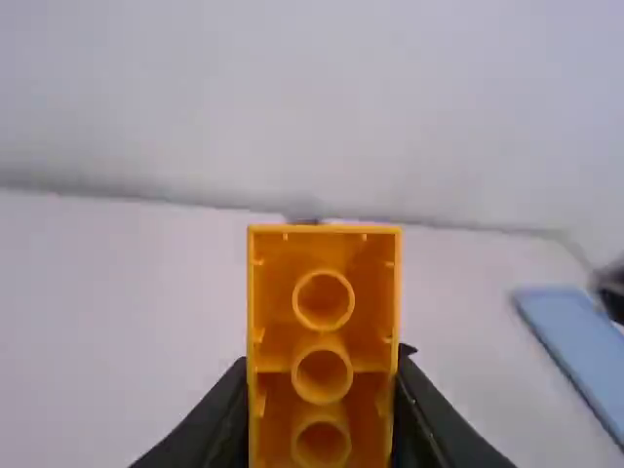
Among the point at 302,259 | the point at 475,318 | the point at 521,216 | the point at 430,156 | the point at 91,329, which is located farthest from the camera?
the point at 521,216

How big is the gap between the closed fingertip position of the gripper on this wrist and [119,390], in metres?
0.283

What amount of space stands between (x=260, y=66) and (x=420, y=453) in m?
0.422

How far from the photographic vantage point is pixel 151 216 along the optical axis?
0.463 metres

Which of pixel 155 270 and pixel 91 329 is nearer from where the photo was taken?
pixel 91 329

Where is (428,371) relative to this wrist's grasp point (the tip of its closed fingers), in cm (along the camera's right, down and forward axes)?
(13.3, 13.1, 37.3)

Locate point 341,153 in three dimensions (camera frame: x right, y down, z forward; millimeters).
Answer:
(31, -124, 562)

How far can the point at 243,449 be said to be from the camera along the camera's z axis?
7.9cm

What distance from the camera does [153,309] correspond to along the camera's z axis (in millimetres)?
372

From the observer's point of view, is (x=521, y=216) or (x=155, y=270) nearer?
(x=155, y=270)

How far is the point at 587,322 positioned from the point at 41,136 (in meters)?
0.904

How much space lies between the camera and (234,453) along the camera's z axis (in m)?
0.072

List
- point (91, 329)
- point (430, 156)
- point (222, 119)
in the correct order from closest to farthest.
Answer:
point (91, 329) < point (222, 119) < point (430, 156)

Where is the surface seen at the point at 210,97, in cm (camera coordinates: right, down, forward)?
(-12.1, -15.4, 41.4)

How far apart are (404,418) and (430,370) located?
0.434 meters

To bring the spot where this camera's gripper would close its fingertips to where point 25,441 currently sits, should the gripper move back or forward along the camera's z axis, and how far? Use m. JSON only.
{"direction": "forward", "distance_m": 0.165}

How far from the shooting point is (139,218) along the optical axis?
1.481 feet

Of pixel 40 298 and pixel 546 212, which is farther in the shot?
pixel 546 212

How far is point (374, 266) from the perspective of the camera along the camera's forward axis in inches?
3.22

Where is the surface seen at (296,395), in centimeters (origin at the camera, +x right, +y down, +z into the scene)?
(-0.5, 3.4, 8.1)

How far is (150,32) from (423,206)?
1.803 ft

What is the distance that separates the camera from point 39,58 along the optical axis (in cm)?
32.4

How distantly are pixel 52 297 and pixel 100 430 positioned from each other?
0.430 feet

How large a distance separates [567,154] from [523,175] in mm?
104

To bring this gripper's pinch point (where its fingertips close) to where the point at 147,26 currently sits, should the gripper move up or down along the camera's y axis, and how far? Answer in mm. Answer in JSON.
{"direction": "up", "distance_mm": 225}

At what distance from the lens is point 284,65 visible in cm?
42.4

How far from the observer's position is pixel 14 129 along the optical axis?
354 millimetres
